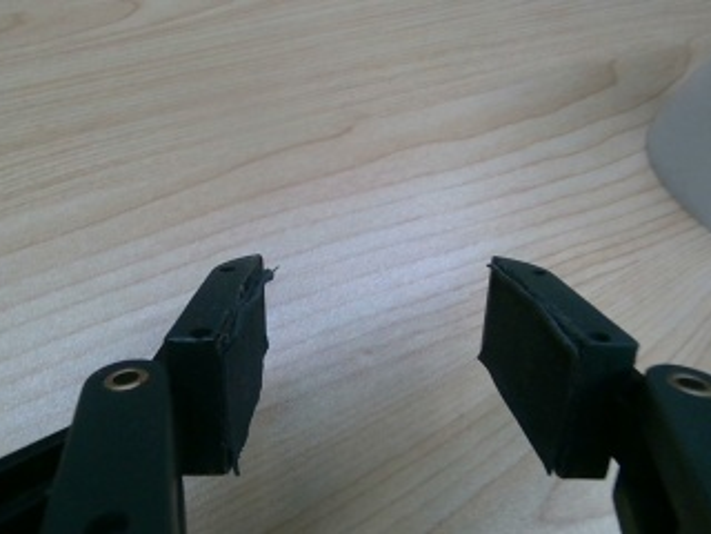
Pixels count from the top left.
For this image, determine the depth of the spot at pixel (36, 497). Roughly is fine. 60 mm.
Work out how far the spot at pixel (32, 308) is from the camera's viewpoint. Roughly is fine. 117 mm.
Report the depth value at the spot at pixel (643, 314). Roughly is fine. 149 mm.
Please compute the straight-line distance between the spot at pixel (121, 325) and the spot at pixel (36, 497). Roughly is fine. 63 mm.
